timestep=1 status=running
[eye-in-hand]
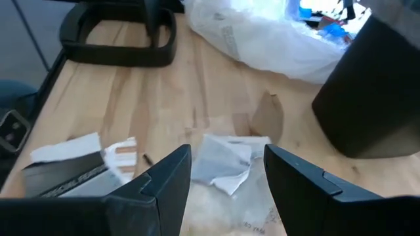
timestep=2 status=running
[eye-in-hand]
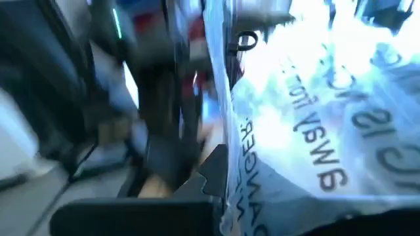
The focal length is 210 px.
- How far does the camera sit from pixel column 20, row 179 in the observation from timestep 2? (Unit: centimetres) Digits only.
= 234.7
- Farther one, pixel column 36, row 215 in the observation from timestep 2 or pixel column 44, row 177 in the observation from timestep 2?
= pixel column 44, row 177 in the observation from timestep 2
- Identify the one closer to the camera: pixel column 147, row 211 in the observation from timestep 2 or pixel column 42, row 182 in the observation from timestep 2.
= pixel column 147, row 211 in the observation from timestep 2
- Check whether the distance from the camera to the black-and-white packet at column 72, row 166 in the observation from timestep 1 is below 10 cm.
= No.
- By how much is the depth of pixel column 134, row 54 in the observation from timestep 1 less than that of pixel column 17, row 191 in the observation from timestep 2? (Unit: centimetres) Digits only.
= 179.0
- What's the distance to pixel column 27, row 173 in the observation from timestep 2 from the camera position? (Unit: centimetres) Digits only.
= 234.6
